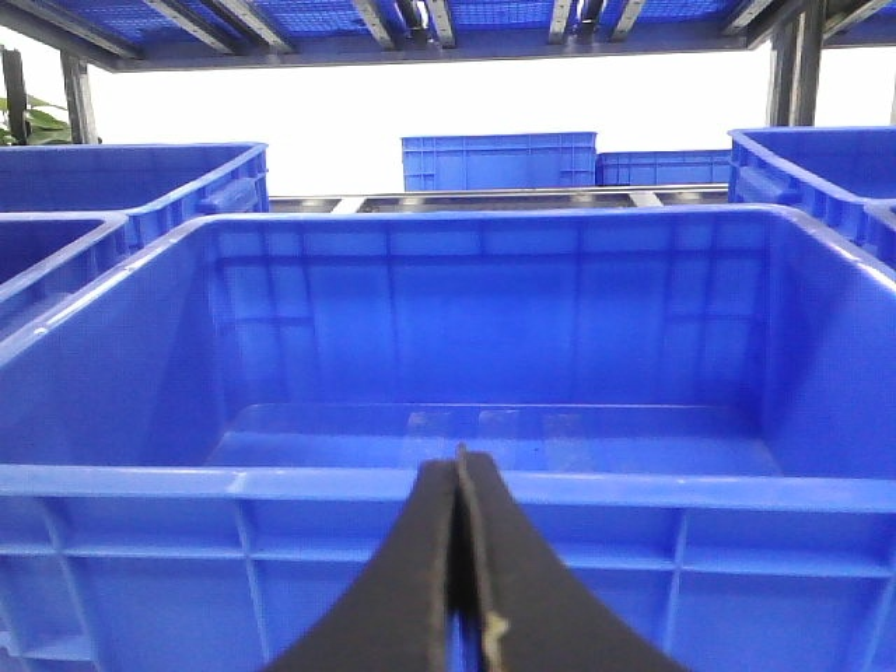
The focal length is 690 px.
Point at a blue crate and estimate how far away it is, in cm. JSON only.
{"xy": [542, 160], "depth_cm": 153.0}
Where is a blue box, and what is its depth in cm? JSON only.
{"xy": [702, 167], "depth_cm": 182.7}
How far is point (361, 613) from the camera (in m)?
0.071
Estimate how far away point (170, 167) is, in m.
0.838
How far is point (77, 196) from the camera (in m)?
0.861
